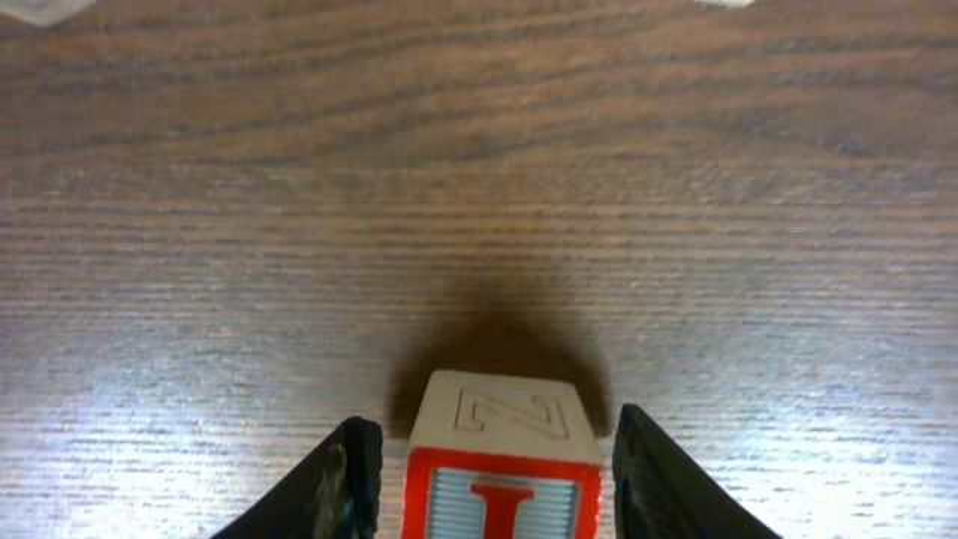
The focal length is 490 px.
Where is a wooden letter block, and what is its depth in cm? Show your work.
Position in the image: (503, 472)
Opposite edges: (409, 453), (601, 467)
Size in the image = √((601 − 409)² + (467 − 453)²) = 193 px
Physical size ≈ 3.0 cm
Distance from the camera = focal length × physical size ÷ size in the image = 490 × 3.0 ÷ 193 = 7.6 cm
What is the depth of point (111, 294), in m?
0.102
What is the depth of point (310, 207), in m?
0.098
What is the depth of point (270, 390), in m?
0.104
